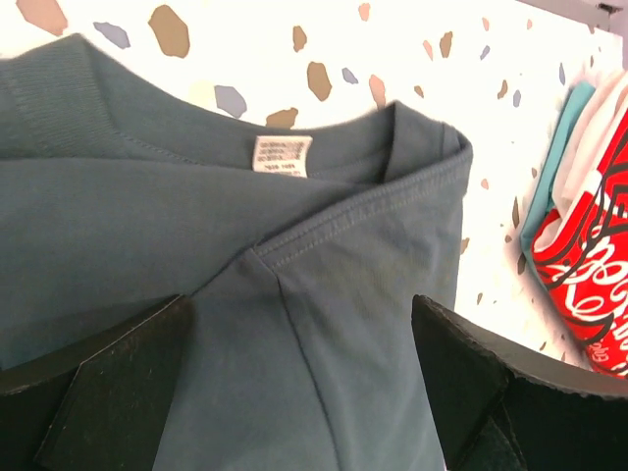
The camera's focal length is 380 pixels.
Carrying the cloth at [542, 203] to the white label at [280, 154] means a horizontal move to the left in the frame.
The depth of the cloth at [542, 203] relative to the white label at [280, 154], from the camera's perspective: farther.
